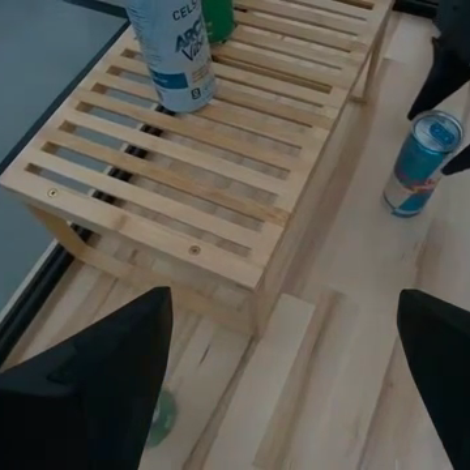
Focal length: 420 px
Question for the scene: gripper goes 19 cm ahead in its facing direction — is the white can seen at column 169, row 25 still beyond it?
yes
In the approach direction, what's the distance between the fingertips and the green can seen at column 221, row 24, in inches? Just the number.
14.5
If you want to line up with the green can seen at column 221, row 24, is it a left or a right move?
left
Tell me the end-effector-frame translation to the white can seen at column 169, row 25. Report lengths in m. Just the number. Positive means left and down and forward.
+0.077, -0.098, +0.254
